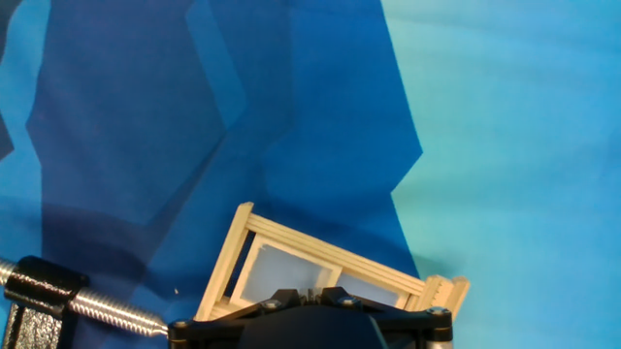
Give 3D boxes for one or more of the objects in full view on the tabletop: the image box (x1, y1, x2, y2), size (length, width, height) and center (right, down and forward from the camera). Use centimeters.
- wooden frame: [195, 203, 470, 321], [15.0, 7.6, 2.1], [1.3, 7.5, 27.6] cm

